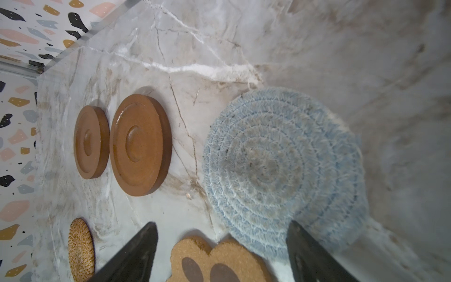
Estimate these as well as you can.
Q: What distance along the pointing axis separates the jaws from the paw-shaped coaster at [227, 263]?
A: The gripper's remaining advance to be level with the paw-shaped coaster is 0.5 cm.
Q: In the eye-in-hand camera, how far vertically is the blue woven round from the gripper's approach line?
A: According to the wrist camera, the blue woven round sits relative to the claw's center line at 2.9 cm up.
Q: The blue woven round - right of the hand or not?
A: yes
Q: How far should the hand move laterally to line up with the paw-shaped coaster?
A: The left-right offset of the paw-shaped coaster with respect to the end effector is 0.4 cm right.
